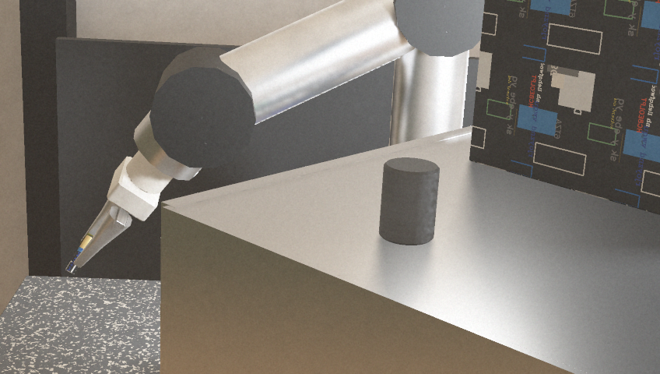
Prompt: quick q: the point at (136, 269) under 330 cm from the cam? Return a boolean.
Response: True

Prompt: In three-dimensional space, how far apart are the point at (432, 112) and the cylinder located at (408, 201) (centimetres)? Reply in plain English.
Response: roughly 62.6 cm

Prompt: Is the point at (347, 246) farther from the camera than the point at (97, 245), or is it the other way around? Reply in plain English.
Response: It's the point at (97, 245).

